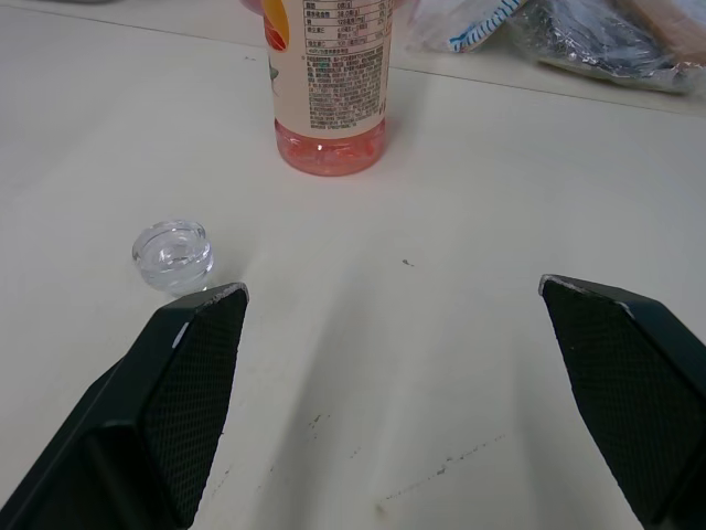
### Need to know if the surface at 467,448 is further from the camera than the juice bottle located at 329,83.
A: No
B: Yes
A: No

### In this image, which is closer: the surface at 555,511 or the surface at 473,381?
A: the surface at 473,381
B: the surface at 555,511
B: the surface at 555,511

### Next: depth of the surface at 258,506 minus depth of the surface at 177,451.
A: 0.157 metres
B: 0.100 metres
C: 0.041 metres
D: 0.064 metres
D: 0.064 metres

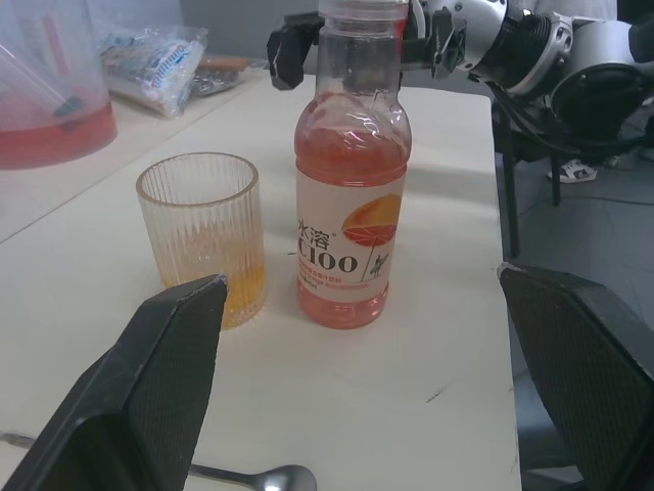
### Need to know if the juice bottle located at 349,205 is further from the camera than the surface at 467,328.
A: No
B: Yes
A: No

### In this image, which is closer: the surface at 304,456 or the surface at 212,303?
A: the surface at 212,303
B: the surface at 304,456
A: the surface at 212,303

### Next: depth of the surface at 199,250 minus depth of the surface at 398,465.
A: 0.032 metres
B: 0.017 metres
A: 0.032 metres

